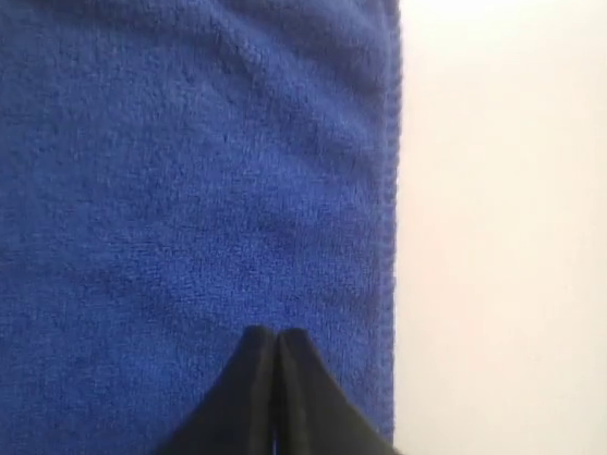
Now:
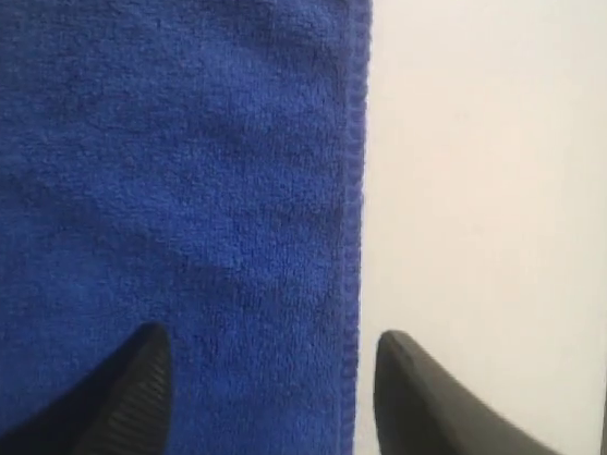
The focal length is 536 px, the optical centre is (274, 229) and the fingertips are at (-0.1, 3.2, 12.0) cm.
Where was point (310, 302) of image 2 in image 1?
[352, 376]
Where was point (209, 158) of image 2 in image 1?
[265, 250]
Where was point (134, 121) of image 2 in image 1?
[203, 220]
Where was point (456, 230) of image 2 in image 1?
[476, 309]
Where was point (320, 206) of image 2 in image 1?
[359, 289]
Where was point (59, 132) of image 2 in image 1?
[141, 232]
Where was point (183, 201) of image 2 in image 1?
[242, 288]
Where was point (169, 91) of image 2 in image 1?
[233, 195]
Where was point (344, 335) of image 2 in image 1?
[382, 406]
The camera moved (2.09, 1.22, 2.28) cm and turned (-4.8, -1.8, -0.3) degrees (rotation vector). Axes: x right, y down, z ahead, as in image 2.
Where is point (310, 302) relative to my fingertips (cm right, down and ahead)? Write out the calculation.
Same point in image 1: (352, 376)
Lens distortion: small
Without the rotation = (352, 376) rotated by (4.8, 1.8, 0.3) degrees = (367, 330)
Shift in x = 367 - 310 = 57 px
Pixels from centre = 367 - 274 = 93 px
Depth = (focal length * move right - pixels from centre * move ahead) / shift = (536 * 2.09 - 93 * 2.28) / 57 = (1120.24 - 212.04) / 57 = 908.2 / 57 = 15.9 cm
Right of the camera = (x - centre x) * depth / focal length = (310 - 274) * 15.9 / 536 = 1.1 cm
Down from the camera = (y - centre y) * depth / focal length = (302 - 229) * 15.9 / 536 = 2.2 cm
Offset = (right, down, depth) - fingertips = (1.1, 2.2, 15.9) - (-0.1, 3.2, 12.0) = (1.2, -1.0, 3.9) cm
Would closing now pinch that exact spot? no
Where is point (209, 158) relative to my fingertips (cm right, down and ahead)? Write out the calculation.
Same point in image 1: (265, 250)
Lens distortion: small
Without the rotation = (265, 250) rotated by (4.8, 1.8, 0.3) degrees = (282, 205)
Shift in x = 282 - 209 = 73 px
Pixels from centre = 282 - 274 = 8 px
Depth = (focal length * move right - pixels from centre * move ahead) / shift = (536 * 2.09 - 8 * 2.28) / 73 = (1120.24 - 18.24) / 73 = 1102 / 73 = 15.1 cm
Right of the camera = (x - centre x) * depth / focal length = (209 - 274) * 15.1 / 536 = -1.8 cm
Down from the camera = (y - centre y) * depth / focal length = (158 - 229) * 15.1 / 536 = -2.0 cm
Offset = (right, down, depth) - fingertips = (-1.8, -2.0, 15.1) - (-0.1, 3.2, 12.0) = (-1.7, -5.2, 3.1) cm
Would closing now pinch that exact spot? no
